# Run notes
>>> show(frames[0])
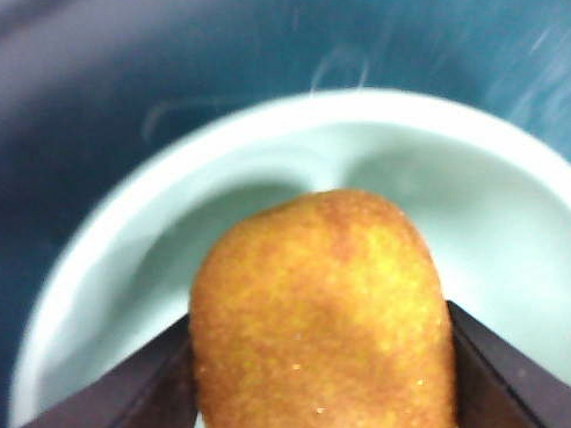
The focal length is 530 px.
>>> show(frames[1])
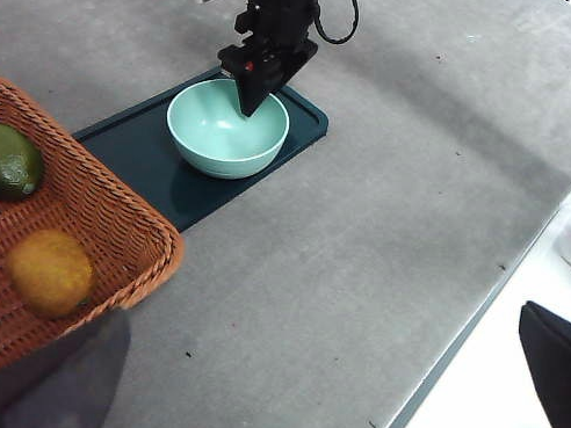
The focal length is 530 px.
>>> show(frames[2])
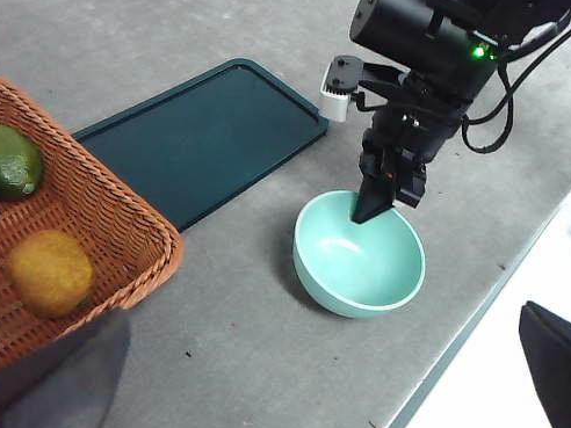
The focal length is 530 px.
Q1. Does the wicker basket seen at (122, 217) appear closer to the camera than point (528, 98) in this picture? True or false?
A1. True.

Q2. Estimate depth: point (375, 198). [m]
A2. Approximately 0.481 metres.

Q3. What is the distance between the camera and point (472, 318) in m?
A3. Approximately 0.496 metres.

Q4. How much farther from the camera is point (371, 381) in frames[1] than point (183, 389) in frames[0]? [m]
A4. 0.339 metres.

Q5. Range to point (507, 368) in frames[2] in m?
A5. Approximately 0.465 metres.

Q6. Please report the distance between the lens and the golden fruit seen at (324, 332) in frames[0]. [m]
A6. Approximately 0.091 metres.

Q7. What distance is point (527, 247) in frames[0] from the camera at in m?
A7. Approximately 0.151 metres.

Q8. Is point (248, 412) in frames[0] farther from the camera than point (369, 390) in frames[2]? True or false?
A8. False.

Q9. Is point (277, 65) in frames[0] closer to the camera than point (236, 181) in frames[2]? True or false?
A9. True.

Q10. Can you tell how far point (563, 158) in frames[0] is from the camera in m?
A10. Approximately 0.150 metres.

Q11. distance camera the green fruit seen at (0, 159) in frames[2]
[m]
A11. Approximately 0.463 metres.

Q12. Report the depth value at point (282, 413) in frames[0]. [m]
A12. Approximately 0.091 metres.

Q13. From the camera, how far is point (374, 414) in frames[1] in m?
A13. Approximately 0.428 metres.

